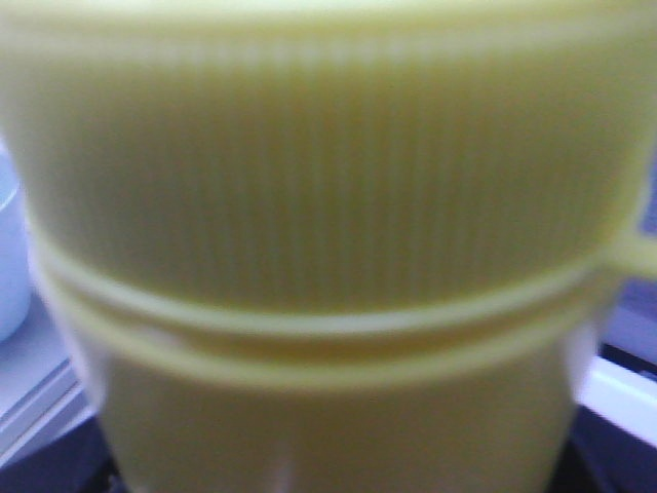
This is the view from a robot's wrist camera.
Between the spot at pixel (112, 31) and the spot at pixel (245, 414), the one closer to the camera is the spot at pixel (245, 414).
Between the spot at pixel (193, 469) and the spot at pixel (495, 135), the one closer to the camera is the spot at pixel (193, 469).
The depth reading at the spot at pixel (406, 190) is one hundred fifty-nine millimetres.
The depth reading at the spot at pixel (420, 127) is one hundred fifty-five millimetres.
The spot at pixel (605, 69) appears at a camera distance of one hundred seventy-eight millimetres.
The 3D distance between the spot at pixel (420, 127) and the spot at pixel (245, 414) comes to one hundred four millimetres.
